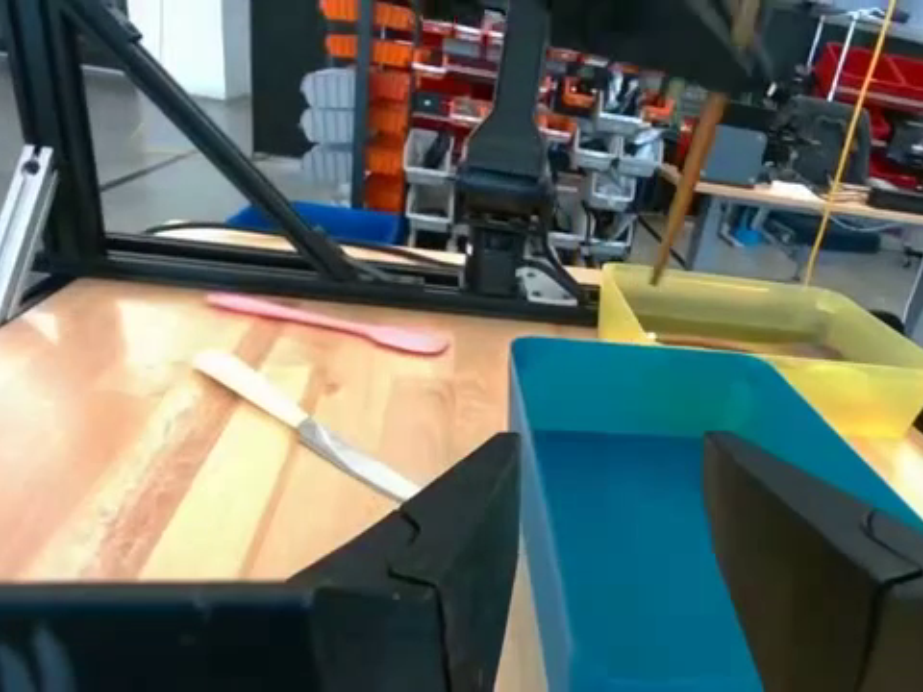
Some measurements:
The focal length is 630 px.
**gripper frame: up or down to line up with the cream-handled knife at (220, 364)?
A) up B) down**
B

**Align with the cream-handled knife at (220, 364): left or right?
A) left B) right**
A

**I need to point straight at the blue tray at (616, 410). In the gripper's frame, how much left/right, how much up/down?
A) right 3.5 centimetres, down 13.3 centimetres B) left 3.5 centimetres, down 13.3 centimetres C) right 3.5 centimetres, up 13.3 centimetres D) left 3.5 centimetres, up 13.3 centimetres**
A

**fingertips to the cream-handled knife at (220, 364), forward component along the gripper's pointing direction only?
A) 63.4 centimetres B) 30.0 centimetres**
B

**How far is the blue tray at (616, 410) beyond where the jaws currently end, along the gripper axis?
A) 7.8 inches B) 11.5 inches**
B

